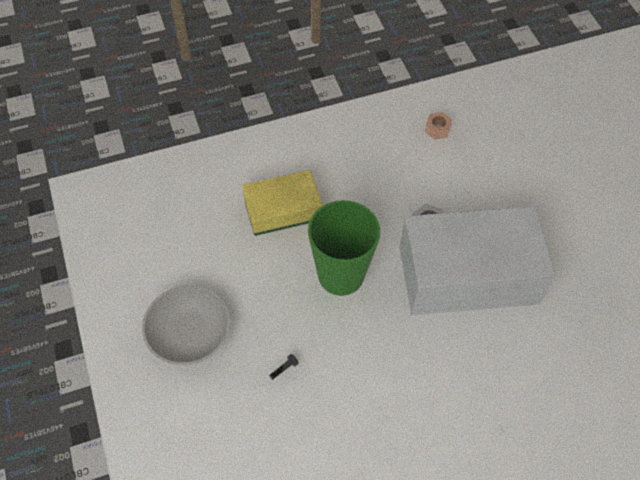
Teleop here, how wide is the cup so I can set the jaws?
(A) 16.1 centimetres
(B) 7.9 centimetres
(B) 7.9 centimetres
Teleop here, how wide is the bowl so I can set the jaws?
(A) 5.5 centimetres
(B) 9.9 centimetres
(B) 9.9 centimetres
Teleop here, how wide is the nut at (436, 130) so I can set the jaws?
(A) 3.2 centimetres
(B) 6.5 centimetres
(A) 3.2 centimetres
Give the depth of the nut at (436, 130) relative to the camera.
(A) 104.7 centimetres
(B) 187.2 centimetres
(A) 104.7 centimetres
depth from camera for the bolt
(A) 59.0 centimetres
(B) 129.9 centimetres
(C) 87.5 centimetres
(C) 87.5 centimetres
